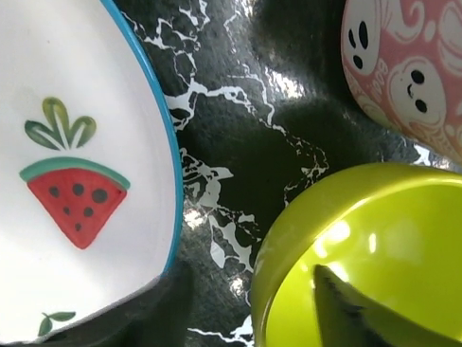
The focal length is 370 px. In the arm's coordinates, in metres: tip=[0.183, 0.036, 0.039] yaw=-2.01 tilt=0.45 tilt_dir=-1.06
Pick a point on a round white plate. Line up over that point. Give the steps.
Round white plate: pixel (70, 183)
Spot straight below the gripper: (237, 234)
Offset right in the picture ~ -0.064 m
Offset up in the picture ~ 0.036 m
Picture right, in the arm's axes = (cos(yaw), sin(yaw)) = (cos(-2.01), sin(-2.01)) = (-0.425, -0.905)
Picture up, in the arm's axes = (-sin(yaw), cos(yaw)) = (0.905, -0.425)
Move = offset right * picture right + offset up * picture up = -0.064 * (-0.425, -0.905) + 0.036 * (0.905, -0.425) = (0.060, 0.043) m
New position = tip + move = (0.183, 0.036) + (0.060, 0.043) = (0.243, 0.079) m
Distance to move = sqrt(0.060**2 + 0.043**2) = 0.074 m
Already lined up (within 0.02 m)? 0.074 >= 0.02, so no
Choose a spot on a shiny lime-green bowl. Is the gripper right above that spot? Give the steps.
Shiny lime-green bowl: pixel (421, 238)
Spot straight below the gripper: (237, 234)
Offset right in the picture ~ 0.069 m
Offset up in the picture ~ 0.011 m
Picture right, in the arm's axes = (cos(yaw), sin(yaw)) = (cos(-2.01), sin(-2.01)) = (-0.425, -0.905)
Picture up, in the arm's axes = (-sin(yaw), cos(yaw)) = (0.905, -0.425)
Move = offset right * picture right + offset up * picture up = 0.069 * (-0.425, -0.905) + 0.011 * (0.905, -0.425) = (-0.019, -0.067) m
New position = tip + move = (0.183, 0.036) + (-0.019, -0.067) = (0.164, -0.031) m
Distance to move = sqrt((-0.019)**2 + (-0.067)**2) = 0.070 m
Lined up (within 0.02 m)? 0.070 >= 0.02, so no
